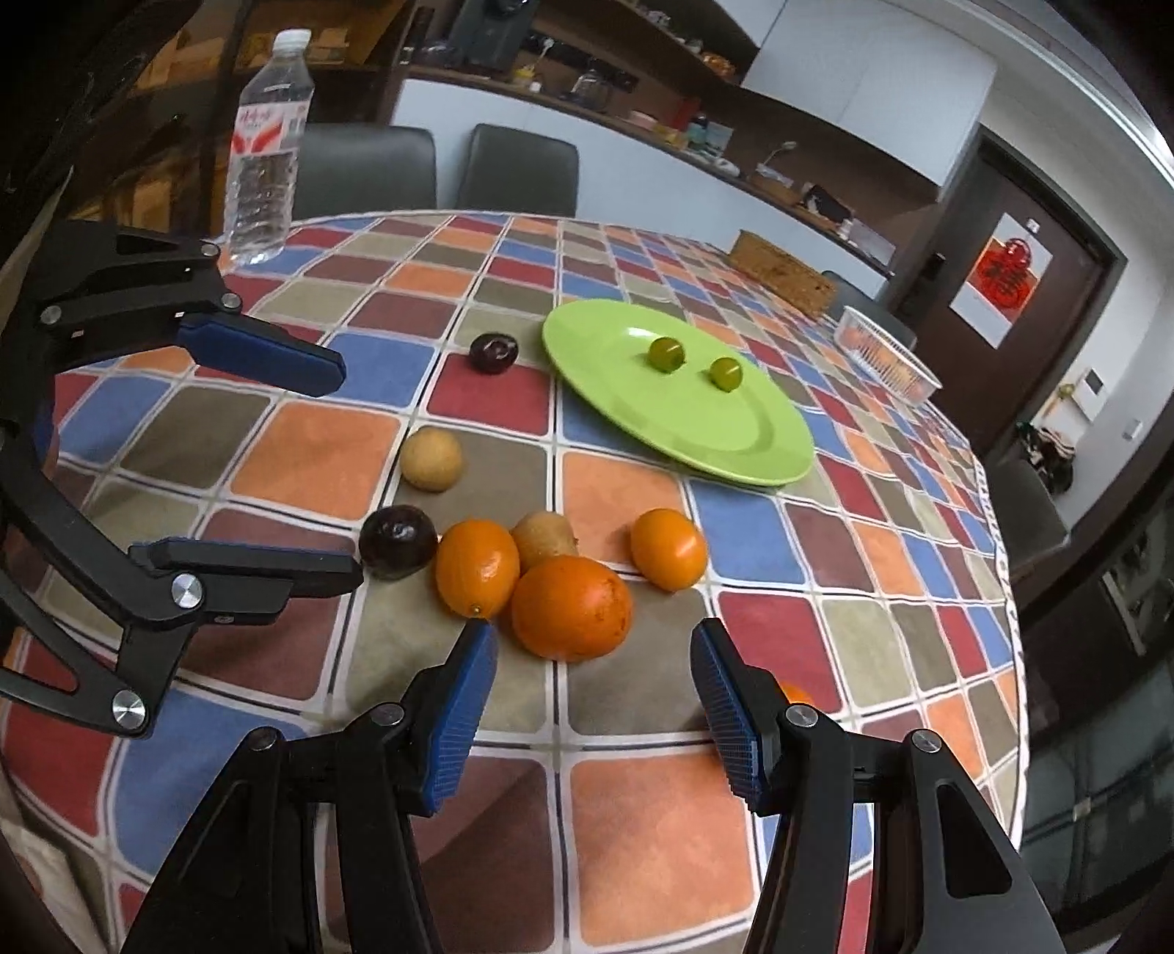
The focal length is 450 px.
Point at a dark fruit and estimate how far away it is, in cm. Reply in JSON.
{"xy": [397, 538], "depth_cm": 14.1}
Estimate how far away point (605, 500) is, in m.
0.224
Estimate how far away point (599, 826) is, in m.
0.120
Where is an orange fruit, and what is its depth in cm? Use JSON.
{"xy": [572, 607], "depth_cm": 13.7}
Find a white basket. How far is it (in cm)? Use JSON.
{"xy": [866, 343], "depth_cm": 71.0}
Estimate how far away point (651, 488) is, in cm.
24.4
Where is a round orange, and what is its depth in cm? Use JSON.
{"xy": [670, 551], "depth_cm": 18.5}
